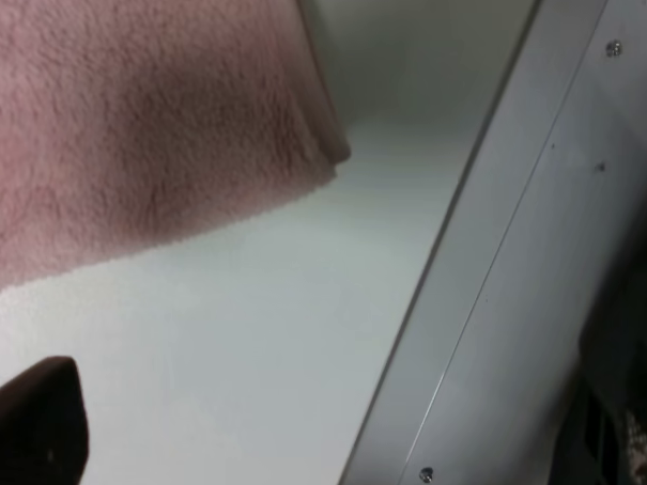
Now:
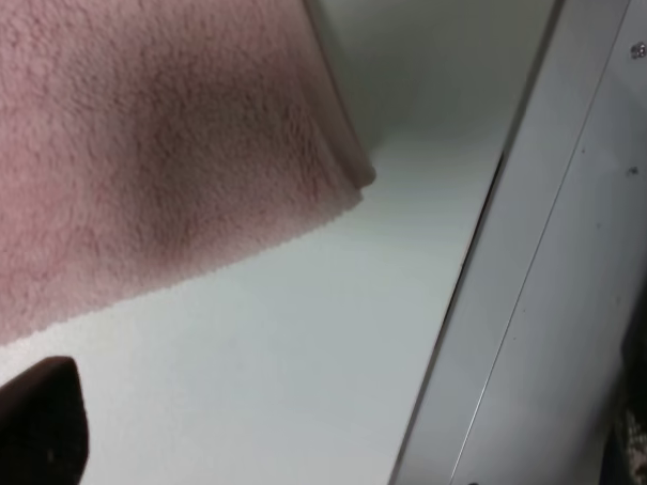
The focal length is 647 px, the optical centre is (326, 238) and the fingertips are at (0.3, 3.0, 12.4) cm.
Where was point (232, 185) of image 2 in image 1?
[204, 153]
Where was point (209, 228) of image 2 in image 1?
[177, 196]
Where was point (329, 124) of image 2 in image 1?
[307, 96]
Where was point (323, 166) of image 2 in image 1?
[298, 138]
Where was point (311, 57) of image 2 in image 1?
[292, 24]
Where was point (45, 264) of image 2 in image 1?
[2, 224]
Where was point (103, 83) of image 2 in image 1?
[72, 38]
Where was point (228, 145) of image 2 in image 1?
[201, 111]
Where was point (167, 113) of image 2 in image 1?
[138, 74]
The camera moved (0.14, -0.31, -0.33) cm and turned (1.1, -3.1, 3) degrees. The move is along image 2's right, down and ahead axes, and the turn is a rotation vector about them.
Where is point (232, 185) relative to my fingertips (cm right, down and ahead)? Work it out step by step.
Match in image 1: (204, 153)
Lens distortion: small
Without the rotation = (204, 153) rotated by (-1.1, 3.1, -3) degrees = (236, 172)
Disparity in y = 172 - 185 = -13 px
Pixels from centre = 172 - 238 = -66 px
Depth = (focal length × move down - pixels from centre × move ahead) / disparity = (647 × (-0.31) - (-66) × (-0.33)) / (-13) = (-200.57 - 21.78) / (-13) = -222.35 / (-13) = 17.1 cm
Right of the camera = (x - centre x) × depth / focal length = (232 - 326) × 17.1 / 647 = -2.5 cm
Down from the camera = (y - centre y) × depth / focal length = (185 - 238) × 17.1 / 647 = -1.4 cm
Offset = (right, down, depth) - fingertips = (-2.5, -1.4, 17.1) - (0.3, 3.0, 12.4) = (-2.8, -4.4, 4.7) cm
Would closing now pinch that exact spot? no
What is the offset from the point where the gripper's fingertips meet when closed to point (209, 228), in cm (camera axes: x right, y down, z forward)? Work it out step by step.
Match in image 1: (177, 196)
Lens distortion: small
Without the rotation = (177, 196) rotated by (-1.1, 3.1, -3) degrees = (212, 216)
Disparity in y = 216 - 228 = -12 px
Pixels from centre = 216 - 238 = -22 px
Depth = (focal length × move down - pixels from centre × move ahead) / disparity = (647 × (-0.31) - (-22) × (-0.33)) / (-12) = (-200.57 - 7.26) / (-12) = -207.83 / (-12) = 17.3 cm
Right of the camera = (x - centre x) × depth / focal length = (209 - 326) × 17.3 / 647 = -3.1 cm
Down from the camera = (y - centre y) × depth / focal length = (228 - 238) × 17.3 / 647 = -0.3 cm
Offset = (right, down, depth) - fingertips = (-3.1, -0.3, 17.3) - (0.3, 3.0, 12.4) = (-3.4, -3.3, 4.9) cm
Would closing now pinch that exact spot? no
